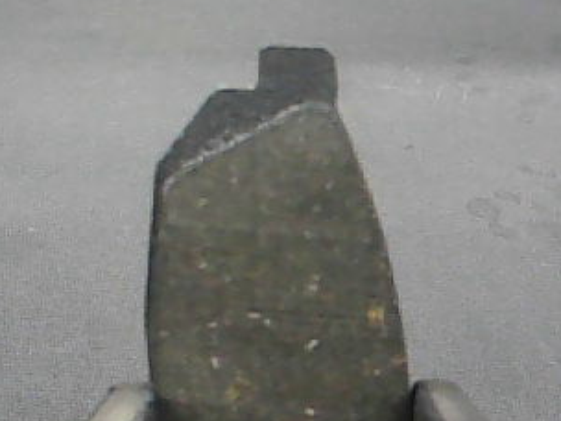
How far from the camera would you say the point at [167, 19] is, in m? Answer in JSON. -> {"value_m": 0.808}
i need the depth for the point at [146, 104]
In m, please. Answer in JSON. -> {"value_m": 0.675}
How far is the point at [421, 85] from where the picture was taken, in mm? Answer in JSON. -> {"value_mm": 706}
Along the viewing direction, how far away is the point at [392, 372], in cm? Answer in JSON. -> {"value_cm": 12.0}
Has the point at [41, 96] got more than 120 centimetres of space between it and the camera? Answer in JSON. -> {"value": false}
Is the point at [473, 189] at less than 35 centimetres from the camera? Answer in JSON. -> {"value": false}
